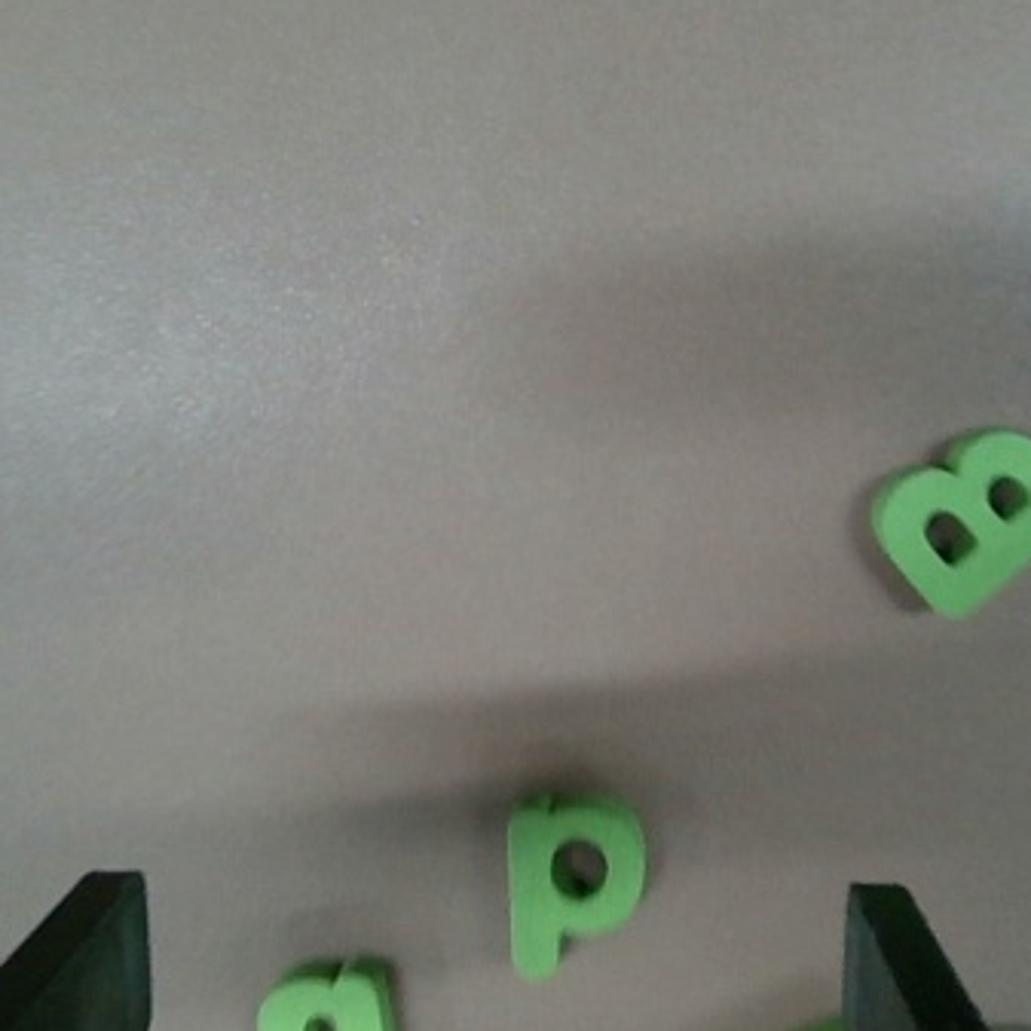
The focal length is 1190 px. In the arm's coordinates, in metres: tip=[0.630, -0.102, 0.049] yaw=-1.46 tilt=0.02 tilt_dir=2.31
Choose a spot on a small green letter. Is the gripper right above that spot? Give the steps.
Small green letter: at (552, 904)
Spot straight below the gripper: (520, 810)
Gap right in the picture ≈ 0.005 m
Gap up in the picture ≈ -0.017 m
Picture right, in the arm's axes = (cos(yaw), sin(yaw)) = (cos(-1.46), sin(-1.46)) = (0.111, -0.994)
Picture up, in the arm's axes = (-sin(yaw), cos(yaw)) = (0.994, 0.111)
Move = gap right × picture right + gap up × picture up = 0.005 × (0.111, -0.994) + (-0.017) × (0.994, 0.111) = (-0.016, -0.007) m
New position = tip + move = (0.630, -0.102) + (-0.016, -0.007) = (0.614, -0.109) m
Distance to move = √((-0.016)² + (-0.007)²) = 0.017 m
Lined up (within 0.02 m)? 0.017 < 0.02, so yes
